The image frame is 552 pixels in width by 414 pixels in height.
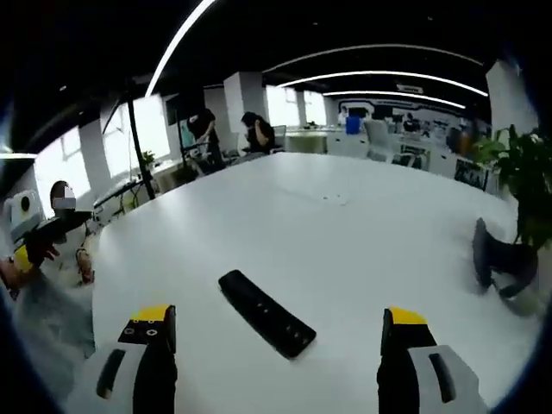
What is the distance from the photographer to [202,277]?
25.6 centimetres

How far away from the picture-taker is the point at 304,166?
30.46 inches

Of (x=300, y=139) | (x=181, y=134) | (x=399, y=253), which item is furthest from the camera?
(x=300, y=139)

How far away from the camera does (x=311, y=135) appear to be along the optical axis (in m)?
2.777

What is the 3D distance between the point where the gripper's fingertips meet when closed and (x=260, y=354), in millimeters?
89

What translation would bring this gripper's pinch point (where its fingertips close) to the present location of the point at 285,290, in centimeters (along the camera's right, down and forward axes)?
(-0.2, 3.5, 9.6)

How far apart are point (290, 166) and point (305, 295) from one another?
2.198 ft

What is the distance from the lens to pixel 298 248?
11.55 inches

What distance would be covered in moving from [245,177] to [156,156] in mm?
3678

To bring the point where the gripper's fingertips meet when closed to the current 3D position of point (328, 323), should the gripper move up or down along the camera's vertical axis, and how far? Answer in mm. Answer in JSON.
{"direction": "down", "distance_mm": 58}

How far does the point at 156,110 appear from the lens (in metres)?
2.762

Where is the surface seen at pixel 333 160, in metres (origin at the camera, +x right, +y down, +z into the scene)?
(0.272, -0.292, 0.830)

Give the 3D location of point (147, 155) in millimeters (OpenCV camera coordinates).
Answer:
(-1905, -951, 2051)

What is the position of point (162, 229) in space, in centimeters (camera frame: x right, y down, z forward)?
(-30.3, 2.5, 41.1)

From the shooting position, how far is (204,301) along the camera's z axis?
8.49 inches

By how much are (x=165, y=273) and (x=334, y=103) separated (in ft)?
20.903

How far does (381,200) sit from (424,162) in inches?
89.68

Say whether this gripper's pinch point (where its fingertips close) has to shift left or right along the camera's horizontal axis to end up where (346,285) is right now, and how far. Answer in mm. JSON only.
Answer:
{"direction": "right", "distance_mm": 77}

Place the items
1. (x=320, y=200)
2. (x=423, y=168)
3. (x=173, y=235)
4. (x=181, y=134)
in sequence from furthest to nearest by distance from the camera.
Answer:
(x=423, y=168), (x=181, y=134), (x=320, y=200), (x=173, y=235)

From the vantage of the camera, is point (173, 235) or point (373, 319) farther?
point (173, 235)

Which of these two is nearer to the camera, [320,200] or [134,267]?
[134,267]

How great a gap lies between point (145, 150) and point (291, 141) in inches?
119.11

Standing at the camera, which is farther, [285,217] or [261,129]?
[261,129]

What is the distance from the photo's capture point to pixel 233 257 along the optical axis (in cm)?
29.3

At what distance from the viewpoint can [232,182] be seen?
68.1 cm

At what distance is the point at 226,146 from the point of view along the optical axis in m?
3.758

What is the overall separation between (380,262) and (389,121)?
17.034 feet
